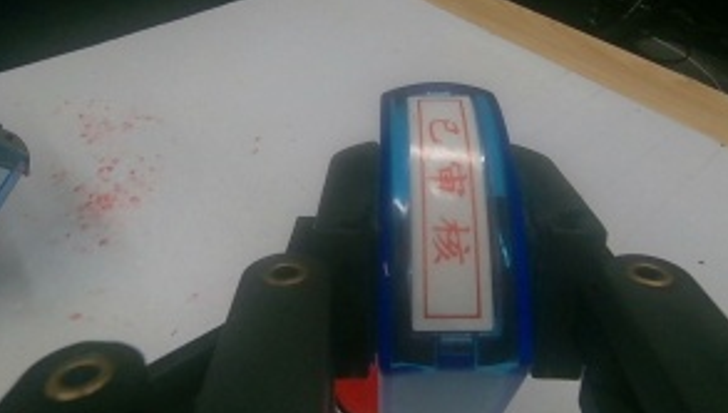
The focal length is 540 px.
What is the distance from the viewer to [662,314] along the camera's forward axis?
62 mm

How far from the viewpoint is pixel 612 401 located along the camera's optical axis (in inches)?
2.56

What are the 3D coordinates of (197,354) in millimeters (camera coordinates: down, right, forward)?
(19, -21, 72)

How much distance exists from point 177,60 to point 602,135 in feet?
1.041

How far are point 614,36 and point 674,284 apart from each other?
5.960 ft

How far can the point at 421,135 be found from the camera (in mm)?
92

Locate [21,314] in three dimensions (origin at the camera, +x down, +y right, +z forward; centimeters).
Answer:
(5.0, -15.9, 26.1)

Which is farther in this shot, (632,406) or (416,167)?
(416,167)

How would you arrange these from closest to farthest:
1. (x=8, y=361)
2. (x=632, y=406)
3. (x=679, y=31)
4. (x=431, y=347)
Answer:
1. (x=632, y=406)
2. (x=431, y=347)
3. (x=8, y=361)
4. (x=679, y=31)

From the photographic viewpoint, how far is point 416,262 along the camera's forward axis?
82mm

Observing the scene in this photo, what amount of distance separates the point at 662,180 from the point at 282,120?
0.800ft

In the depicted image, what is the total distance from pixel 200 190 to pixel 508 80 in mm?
233

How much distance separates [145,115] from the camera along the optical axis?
1.212 ft

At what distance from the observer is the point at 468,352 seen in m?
0.079

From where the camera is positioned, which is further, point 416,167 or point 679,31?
point 679,31

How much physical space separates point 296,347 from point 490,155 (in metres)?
0.046

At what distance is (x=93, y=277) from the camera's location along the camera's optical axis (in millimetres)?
275

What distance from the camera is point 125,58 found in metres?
0.424

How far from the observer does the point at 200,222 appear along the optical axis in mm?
300

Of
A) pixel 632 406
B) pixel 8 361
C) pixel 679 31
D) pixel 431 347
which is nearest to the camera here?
pixel 632 406

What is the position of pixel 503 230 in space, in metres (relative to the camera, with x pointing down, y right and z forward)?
(0.004, 0.022, 0.083)

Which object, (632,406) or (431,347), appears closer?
(632,406)

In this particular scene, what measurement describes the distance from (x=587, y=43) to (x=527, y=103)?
0.147 metres
